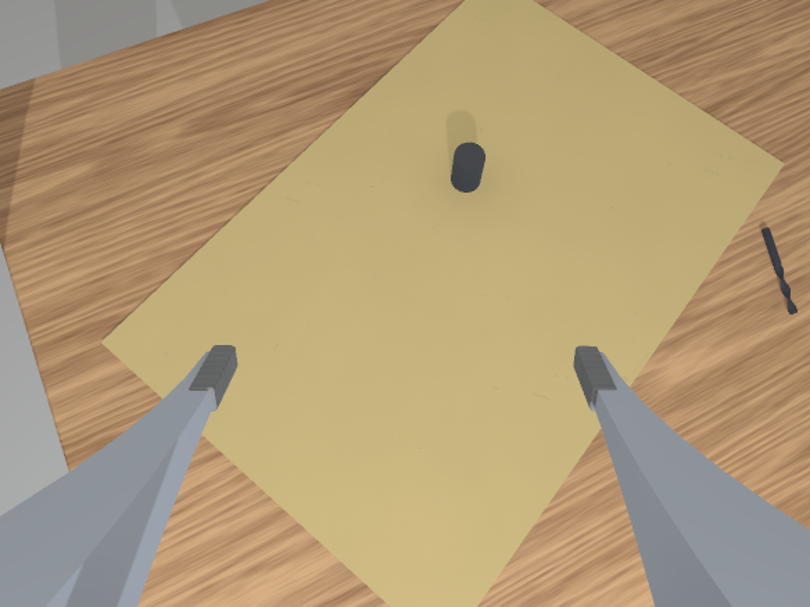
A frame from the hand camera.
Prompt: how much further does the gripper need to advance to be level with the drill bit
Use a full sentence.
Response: The approach-axis offset between the TCP and the drill bit is 233 millimetres.

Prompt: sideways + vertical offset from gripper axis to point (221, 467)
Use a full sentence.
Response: Along its own axes, the gripper should go toward point (221, 467) by 114 millimetres left and 161 millimetres down.

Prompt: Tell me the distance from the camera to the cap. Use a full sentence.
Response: Relative to the camera, the cap sits at a depth of 409 millimetres.

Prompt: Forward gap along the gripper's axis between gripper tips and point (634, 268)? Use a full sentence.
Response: Point (634, 268) lies ahead of the gripper tips, along the gripper axis, by 231 millimetres.

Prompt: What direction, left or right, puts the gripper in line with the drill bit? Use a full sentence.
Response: To reach the drill bit, the hand has to go right.

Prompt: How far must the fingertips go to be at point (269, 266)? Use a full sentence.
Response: From the fingertips, the distance to point (269, 266) comes to 256 millimetres.

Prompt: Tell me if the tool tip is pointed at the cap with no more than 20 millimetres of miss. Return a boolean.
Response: False

